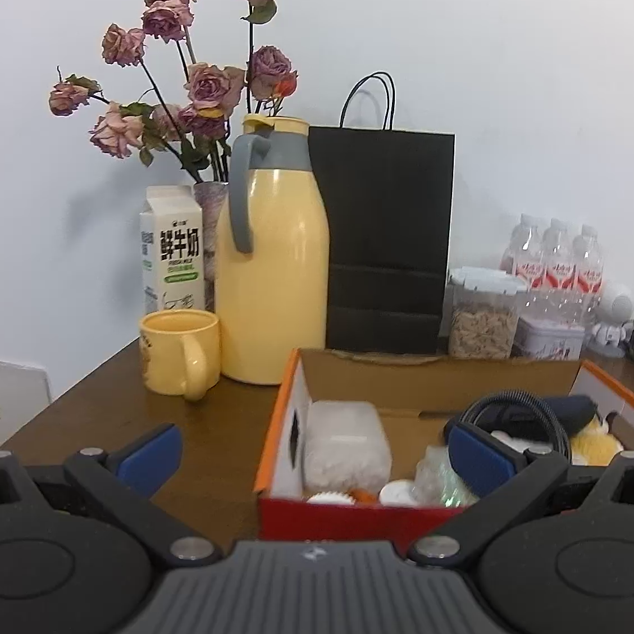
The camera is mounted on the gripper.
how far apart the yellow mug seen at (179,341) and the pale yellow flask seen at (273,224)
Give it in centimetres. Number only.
16.1
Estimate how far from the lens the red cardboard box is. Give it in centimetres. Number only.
42.7
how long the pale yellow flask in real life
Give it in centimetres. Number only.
31.0
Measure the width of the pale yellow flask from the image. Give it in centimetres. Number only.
13.1
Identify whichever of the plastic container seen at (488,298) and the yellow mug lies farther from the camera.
plastic container
